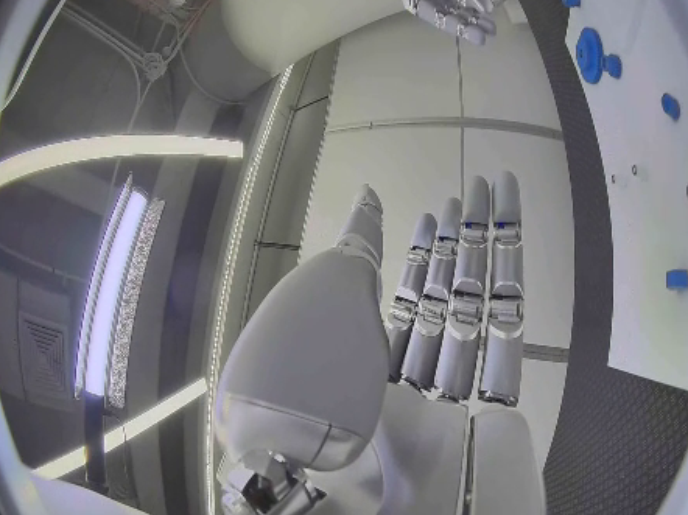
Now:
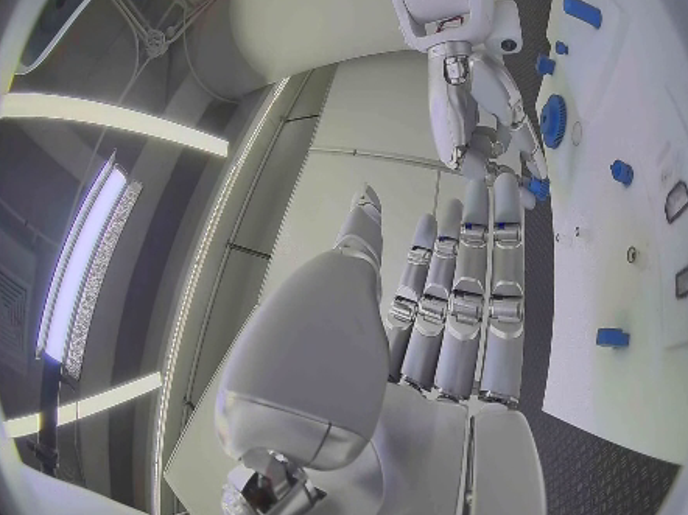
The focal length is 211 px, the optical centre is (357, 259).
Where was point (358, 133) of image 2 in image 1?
[373, 104]
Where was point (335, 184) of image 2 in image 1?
[356, 161]
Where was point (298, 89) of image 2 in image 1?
[303, 75]
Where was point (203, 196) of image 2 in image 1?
[225, 201]
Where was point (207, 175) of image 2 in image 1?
[227, 178]
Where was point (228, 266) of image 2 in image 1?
[259, 265]
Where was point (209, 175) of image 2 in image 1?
[229, 177]
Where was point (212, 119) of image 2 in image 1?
[223, 123]
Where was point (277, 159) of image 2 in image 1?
[294, 149]
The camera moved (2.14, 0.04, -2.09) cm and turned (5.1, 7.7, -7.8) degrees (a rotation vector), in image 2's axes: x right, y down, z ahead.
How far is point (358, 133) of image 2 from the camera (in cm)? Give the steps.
Match in image 1: (373, 104)
Lens distortion: too large to triangulate
Depth ~ 126.9 cm
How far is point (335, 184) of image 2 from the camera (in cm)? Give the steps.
Match in image 1: (356, 161)
Lens distortion: too large to triangulate
Depth ~ 121.5 cm
